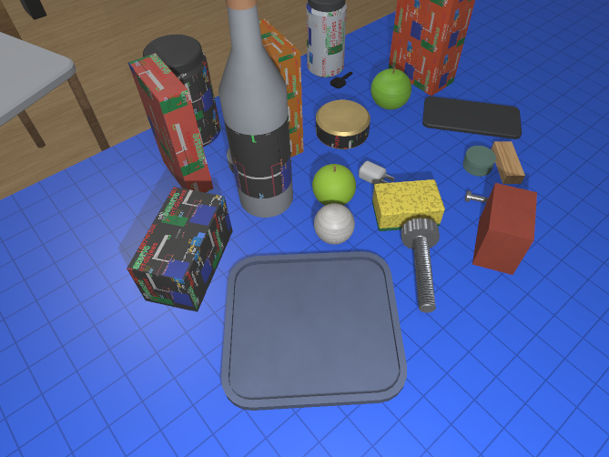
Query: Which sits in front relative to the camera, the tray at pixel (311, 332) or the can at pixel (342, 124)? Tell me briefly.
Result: That would be the tray.
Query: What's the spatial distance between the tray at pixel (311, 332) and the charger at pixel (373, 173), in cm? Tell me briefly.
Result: Just about 25.4 cm.
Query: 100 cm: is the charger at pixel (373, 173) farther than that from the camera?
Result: nope
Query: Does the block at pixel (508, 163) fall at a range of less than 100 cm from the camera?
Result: yep
